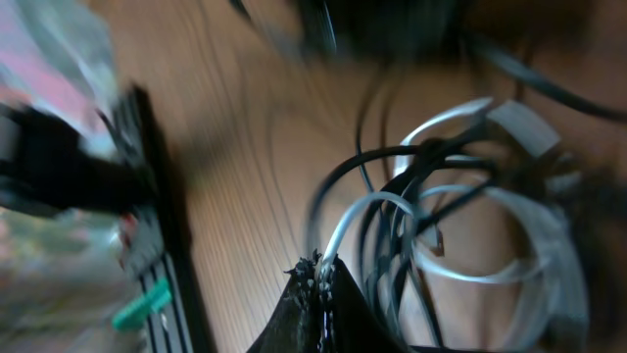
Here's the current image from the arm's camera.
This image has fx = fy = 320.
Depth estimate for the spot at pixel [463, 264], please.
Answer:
About 20 centimetres.
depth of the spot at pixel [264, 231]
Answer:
29 centimetres from the camera.
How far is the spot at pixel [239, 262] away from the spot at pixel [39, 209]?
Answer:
Just about 19 centimetres.
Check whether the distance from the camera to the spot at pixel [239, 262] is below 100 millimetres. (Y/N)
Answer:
N.
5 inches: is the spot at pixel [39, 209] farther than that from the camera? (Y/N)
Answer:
Y.
